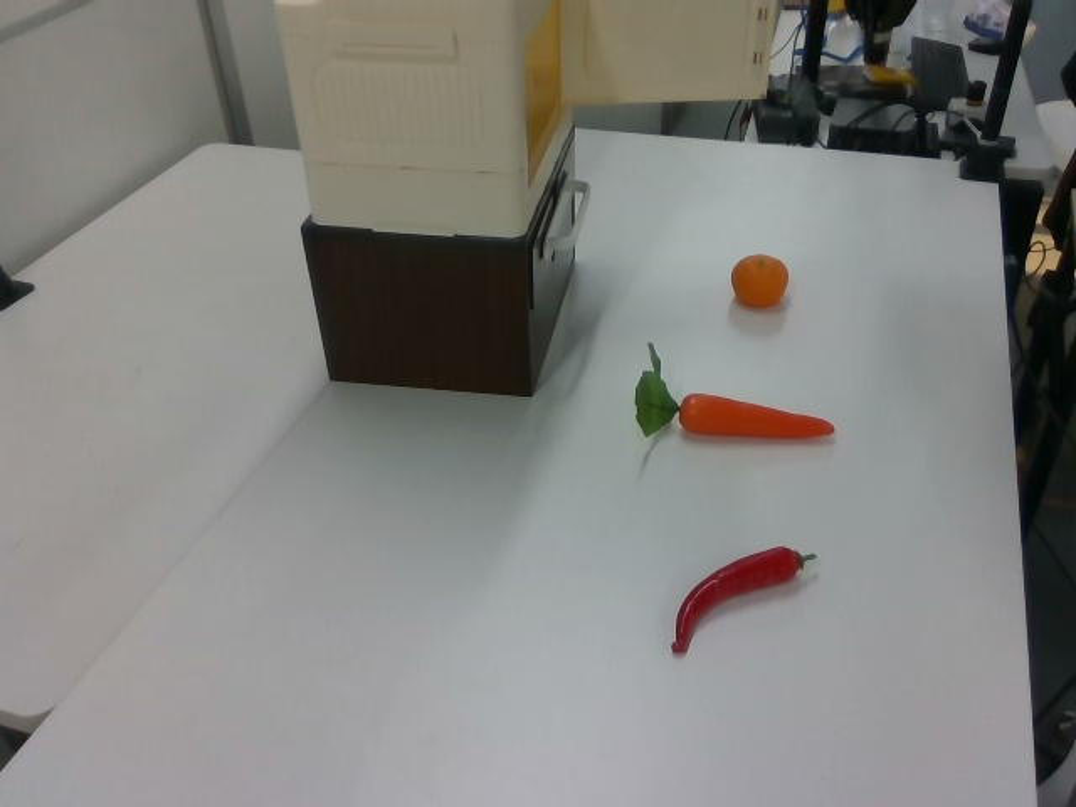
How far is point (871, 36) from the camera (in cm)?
117.1
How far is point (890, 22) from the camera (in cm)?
113.6
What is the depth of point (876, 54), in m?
1.18
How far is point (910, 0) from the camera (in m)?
1.11
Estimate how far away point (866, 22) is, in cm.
117.3
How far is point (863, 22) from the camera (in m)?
1.18
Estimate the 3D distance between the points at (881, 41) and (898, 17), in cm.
3.4
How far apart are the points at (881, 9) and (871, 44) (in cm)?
4.1
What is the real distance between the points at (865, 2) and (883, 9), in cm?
2.4
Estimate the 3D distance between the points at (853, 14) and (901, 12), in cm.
7.6
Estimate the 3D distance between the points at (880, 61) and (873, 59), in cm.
1.0
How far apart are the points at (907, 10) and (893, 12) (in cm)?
1.9
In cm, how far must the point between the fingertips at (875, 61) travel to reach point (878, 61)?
0.8
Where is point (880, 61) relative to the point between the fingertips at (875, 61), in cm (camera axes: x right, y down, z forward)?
0.4, 0.2, -0.7
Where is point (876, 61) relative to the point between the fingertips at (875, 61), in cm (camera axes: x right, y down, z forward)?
-0.1, 0.3, -0.8
